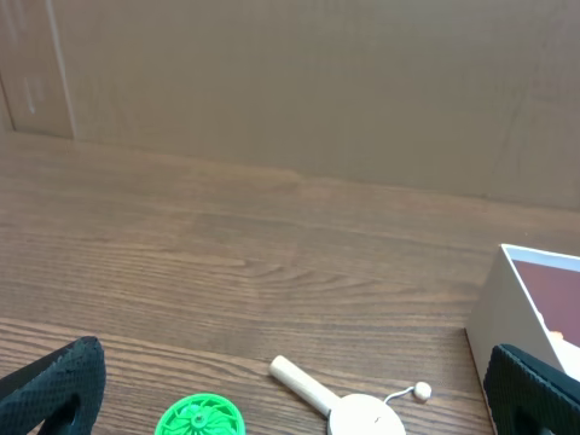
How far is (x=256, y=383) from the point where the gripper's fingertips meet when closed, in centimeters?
20.8

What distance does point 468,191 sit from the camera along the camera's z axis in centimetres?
60.2

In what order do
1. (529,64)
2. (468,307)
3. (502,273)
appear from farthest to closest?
(529,64) → (468,307) → (502,273)

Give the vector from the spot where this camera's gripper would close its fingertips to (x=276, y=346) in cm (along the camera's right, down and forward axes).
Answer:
(-1.2, 6.9, 22.0)

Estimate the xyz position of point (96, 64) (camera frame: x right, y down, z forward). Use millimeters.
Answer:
(-284, -224, 579)

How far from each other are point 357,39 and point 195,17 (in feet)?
0.721

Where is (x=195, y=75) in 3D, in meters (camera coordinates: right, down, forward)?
(-0.137, -0.205, 0.569)

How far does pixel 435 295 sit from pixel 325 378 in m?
0.160

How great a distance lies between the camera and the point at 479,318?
32.4 cm

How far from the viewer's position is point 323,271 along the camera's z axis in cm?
40.5

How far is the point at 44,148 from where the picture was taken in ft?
2.003

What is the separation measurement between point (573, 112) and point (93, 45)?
0.681 meters

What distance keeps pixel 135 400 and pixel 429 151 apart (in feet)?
1.624

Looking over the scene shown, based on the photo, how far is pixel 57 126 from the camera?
0.639 meters

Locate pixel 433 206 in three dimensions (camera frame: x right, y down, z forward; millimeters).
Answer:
(208, -17, 564)

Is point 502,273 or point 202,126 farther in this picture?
point 202,126

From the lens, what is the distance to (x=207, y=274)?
1.260 feet

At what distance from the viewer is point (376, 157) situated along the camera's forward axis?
0.594m

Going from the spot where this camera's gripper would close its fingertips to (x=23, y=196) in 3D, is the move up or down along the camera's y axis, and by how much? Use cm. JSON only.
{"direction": "up", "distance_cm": 6.0}

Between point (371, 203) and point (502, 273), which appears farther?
point (371, 203)

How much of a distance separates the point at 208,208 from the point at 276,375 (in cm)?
26.5

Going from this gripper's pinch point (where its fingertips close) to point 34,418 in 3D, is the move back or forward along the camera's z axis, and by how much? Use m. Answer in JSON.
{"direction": "back", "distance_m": 0.024}

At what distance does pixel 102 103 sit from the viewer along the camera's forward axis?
60.8 centimetres

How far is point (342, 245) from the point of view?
450 millimetres

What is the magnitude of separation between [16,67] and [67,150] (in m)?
0.143

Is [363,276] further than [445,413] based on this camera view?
Yes

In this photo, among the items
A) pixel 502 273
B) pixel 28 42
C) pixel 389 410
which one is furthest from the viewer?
pixel 28 42
